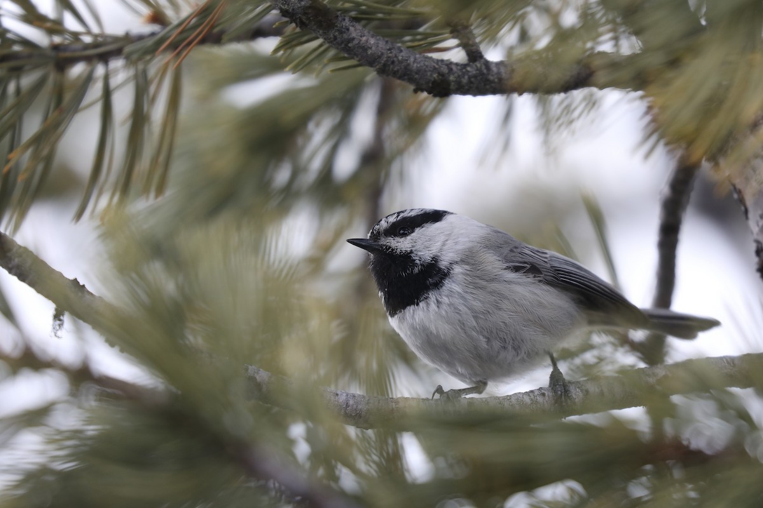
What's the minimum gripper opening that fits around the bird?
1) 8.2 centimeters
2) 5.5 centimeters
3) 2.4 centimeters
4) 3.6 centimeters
2

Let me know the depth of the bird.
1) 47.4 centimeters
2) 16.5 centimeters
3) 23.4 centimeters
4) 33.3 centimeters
4

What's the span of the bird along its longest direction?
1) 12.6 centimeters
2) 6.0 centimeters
1

